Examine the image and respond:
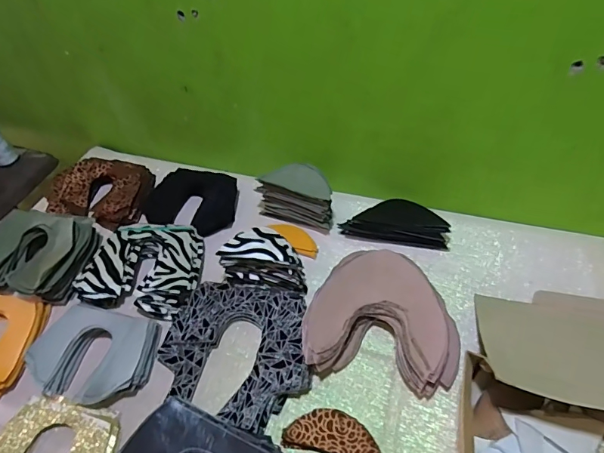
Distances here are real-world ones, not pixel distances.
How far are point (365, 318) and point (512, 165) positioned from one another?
306 mm

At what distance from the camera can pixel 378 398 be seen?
0.52 m

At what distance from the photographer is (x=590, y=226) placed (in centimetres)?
64.3

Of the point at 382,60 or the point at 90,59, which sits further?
the point at 90,59

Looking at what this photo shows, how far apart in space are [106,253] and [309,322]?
0.32 metres

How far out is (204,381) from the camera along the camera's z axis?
553 millimetres

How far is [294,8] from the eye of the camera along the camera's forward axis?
556 millimetres

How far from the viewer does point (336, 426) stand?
0.49 m

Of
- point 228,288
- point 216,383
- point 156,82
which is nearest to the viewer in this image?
point 216,383

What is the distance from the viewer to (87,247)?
67.2 cm

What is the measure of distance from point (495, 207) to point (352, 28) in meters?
0.35

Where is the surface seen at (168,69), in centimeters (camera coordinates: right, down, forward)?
(-21.0, -24.9, 67.4)

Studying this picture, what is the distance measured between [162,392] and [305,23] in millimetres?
512

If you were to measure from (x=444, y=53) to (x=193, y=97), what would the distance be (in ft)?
1.30

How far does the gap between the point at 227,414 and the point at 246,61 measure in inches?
19.16

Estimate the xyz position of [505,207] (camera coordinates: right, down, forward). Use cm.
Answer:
(31.7, -3.0, 66.5)

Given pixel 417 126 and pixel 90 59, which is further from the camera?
pixel 90 59

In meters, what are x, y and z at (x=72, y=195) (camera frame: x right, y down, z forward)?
(-0.404, -0.055, 0.749)

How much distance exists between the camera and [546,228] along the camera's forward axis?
0.66 metres

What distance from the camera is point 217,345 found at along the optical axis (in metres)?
0.58

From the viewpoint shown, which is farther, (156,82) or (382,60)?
(156,82)

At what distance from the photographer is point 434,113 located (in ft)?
1.93

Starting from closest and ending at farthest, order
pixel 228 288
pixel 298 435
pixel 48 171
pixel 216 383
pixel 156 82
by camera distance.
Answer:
pixel 298 435 → pixel 216 383 → pixel 228 288 → pixel 156 82 → pixel 48 171
